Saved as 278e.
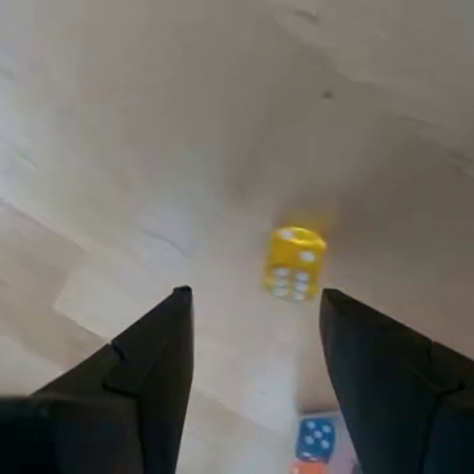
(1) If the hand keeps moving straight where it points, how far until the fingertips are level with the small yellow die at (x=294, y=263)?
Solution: 0.8 cm.
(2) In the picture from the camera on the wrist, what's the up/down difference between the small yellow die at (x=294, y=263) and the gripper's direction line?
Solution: 0.9 cm up.
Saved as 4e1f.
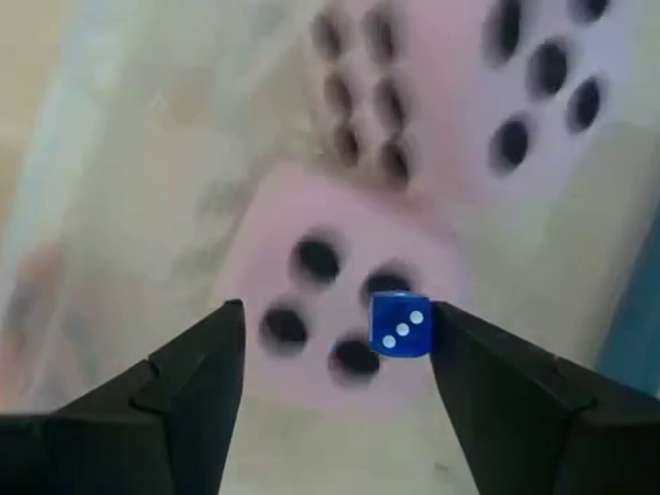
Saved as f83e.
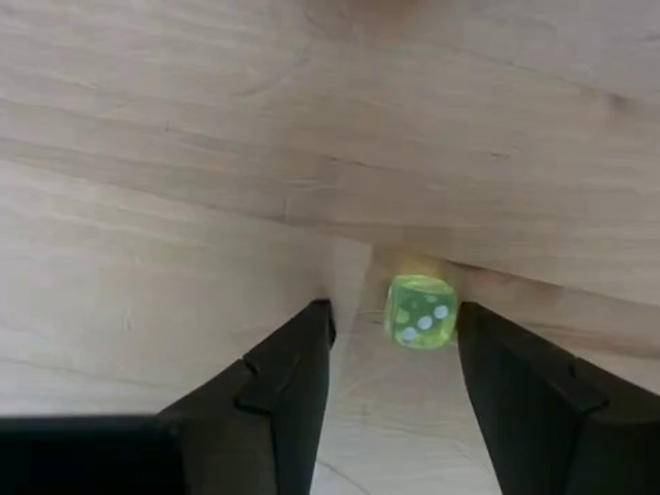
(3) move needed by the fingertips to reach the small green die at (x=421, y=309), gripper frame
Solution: 0.3 cm to the right / 0.9 cm up / 0.9 cm back.
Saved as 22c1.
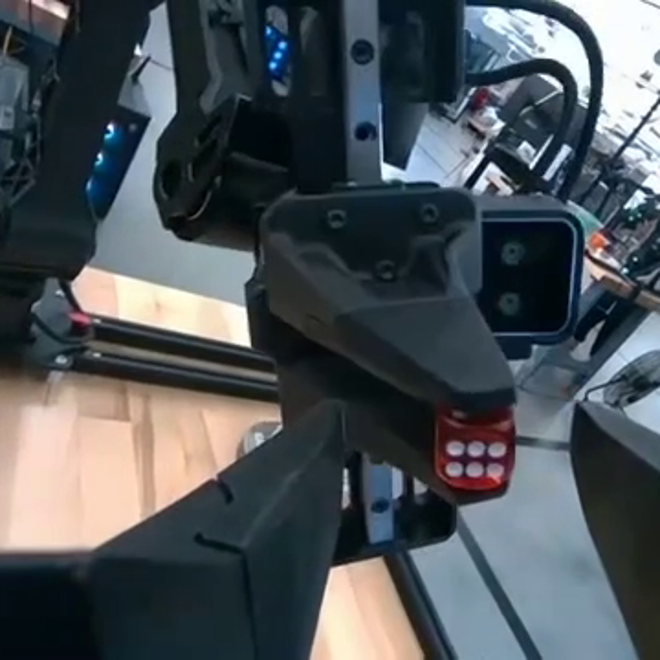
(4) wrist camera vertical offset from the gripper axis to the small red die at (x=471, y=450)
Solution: 0.8 cm down.
